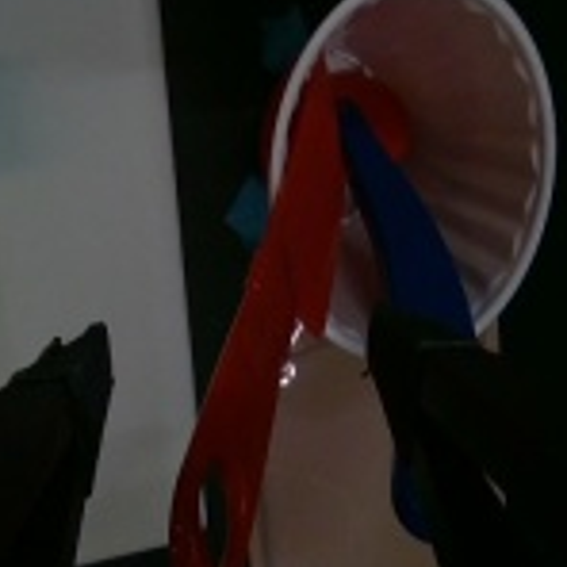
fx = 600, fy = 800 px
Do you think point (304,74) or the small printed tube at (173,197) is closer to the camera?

small printed tube not visible

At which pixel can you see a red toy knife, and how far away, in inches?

(262,327), 6 inches

